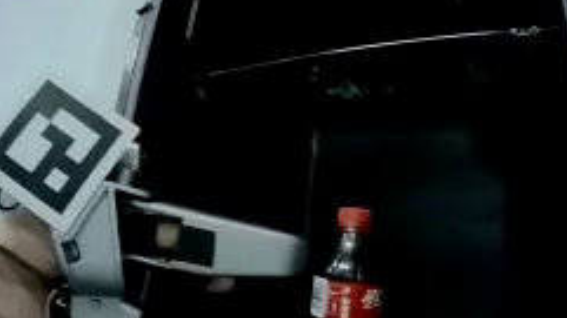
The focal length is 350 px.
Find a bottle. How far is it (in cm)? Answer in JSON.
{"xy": [344, 297], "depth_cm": 27.3}
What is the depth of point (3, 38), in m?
1.70
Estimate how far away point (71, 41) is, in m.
1.18
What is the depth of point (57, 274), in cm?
16.1
